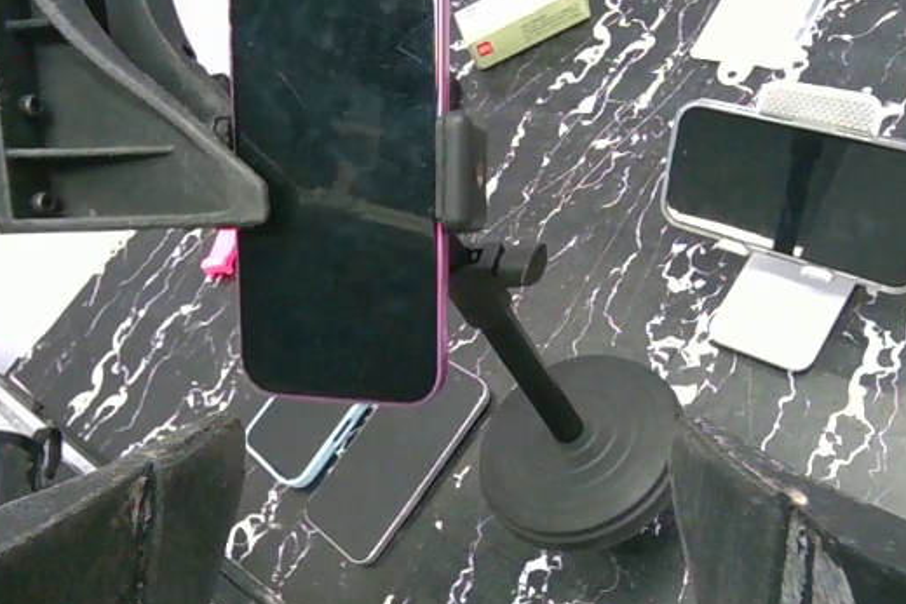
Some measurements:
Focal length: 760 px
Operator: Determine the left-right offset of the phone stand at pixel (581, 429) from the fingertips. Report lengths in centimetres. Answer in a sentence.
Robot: Centering the tool tip on the phone stand at pixel (581, 429) calls for a sideways translation of 5.3 cm to the right.
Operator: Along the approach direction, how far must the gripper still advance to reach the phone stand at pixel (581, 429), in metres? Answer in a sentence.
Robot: In the gripper's forward direction, the gap from the tips to the phone stand at pixel (581, 429) measures 0.125 m.
